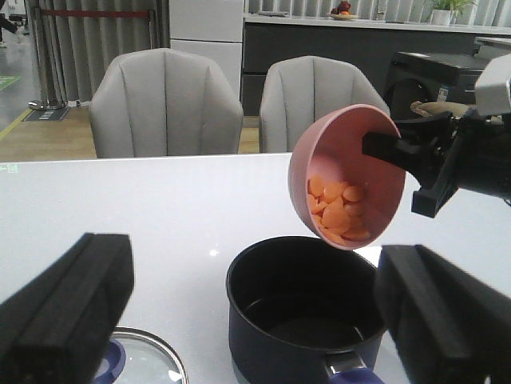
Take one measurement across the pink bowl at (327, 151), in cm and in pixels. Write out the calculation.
True size ≈ 12.7 cm
Edges: (335, 110), (358, 247)
Size in the image = √((358 − 335)² + (247 − 110)²) = 139 px
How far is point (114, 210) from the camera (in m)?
0.684
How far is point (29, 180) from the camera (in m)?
0.763
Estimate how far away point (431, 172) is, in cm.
34.0
